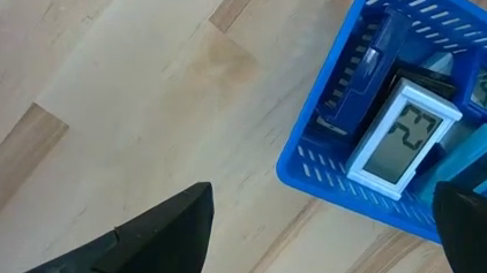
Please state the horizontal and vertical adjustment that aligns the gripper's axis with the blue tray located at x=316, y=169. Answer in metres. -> Right: 0.003 metres, down: 0.033 metres.
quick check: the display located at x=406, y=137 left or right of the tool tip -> Right.
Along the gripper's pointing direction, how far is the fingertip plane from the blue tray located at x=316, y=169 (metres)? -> 0.087 metres.
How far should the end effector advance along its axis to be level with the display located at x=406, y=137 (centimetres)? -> 9.4 centimetres.
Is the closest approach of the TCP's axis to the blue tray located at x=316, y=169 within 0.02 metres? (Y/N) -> N.
